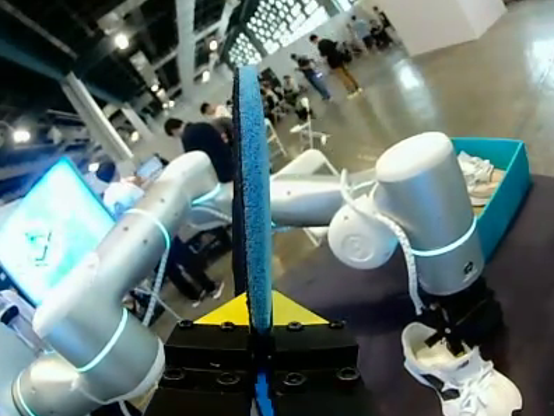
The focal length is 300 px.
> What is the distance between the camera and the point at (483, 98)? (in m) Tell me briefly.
Close to 2.49 metres.
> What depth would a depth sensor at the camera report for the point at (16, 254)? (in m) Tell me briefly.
Looks like 1.54 metres.
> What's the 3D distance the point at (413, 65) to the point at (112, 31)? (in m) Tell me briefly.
roughly 6.58 metres
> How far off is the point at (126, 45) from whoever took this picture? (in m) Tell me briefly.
Roughly 5.61 metres.
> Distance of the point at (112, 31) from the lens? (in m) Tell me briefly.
Depth: 5.01 metres.
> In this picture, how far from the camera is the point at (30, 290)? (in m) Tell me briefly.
Depth: 1.62 metres.
